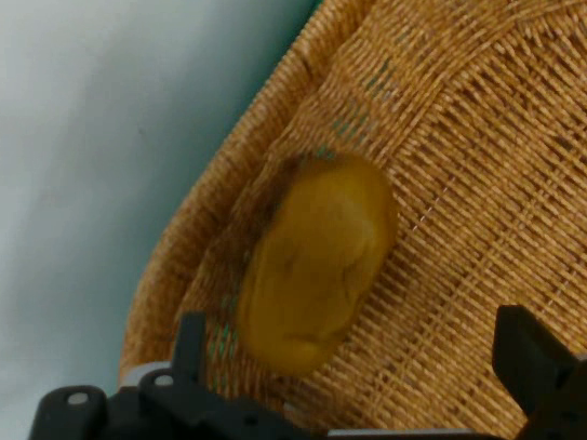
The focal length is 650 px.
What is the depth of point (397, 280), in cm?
28.8
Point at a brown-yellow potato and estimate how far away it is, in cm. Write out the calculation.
Location: (318, 261)
Edges: (259, 366), (370, 163)
Size in pixels = sqrt((370 - 259)^2 + (366 - 163)^2) = 231 px
Real size: about 9.1 cm
Depth = focal length * real size / size in pixels = 650 * 9.1 / 231 = 25.6 cm
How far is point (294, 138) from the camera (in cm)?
26.6
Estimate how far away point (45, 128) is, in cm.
34.9
